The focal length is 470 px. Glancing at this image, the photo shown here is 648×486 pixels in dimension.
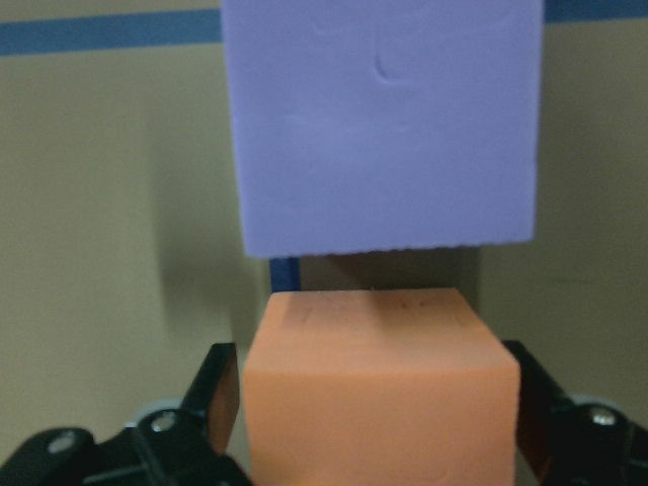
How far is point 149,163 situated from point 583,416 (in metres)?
0.153

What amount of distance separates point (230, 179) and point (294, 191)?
0.259ft

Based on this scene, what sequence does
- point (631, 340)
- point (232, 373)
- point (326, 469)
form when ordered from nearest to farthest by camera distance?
point (326, 469) < point (232, 373) < point (631, 340)

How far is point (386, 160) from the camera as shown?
0.306 feet

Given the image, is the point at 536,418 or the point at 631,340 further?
the point at 631,340

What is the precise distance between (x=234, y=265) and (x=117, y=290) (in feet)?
0.148

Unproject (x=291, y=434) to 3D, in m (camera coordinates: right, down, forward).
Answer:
(-0.009, 0.045, 0.109)

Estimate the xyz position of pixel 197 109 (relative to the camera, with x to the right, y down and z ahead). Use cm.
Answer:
(-4.6, -4.7, 16.5)

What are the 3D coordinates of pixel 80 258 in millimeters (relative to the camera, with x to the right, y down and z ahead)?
(-92, 6, 174)

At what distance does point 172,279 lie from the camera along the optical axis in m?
0.172

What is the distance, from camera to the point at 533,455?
0.115 meters

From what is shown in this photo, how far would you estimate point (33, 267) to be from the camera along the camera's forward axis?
0.175m

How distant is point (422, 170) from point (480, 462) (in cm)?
7.1

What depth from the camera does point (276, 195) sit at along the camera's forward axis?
0.094m

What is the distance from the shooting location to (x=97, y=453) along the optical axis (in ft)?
0.322

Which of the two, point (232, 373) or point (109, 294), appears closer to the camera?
point (232, 373)

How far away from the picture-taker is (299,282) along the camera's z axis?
0.166 meters

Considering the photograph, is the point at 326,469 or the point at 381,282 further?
the point at 381,282

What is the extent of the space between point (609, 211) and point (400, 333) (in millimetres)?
90

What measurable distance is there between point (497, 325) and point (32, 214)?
0.571 ft

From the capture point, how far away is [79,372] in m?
0.178

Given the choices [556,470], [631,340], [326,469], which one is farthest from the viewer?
[631,340]

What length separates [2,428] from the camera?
0.182 meters
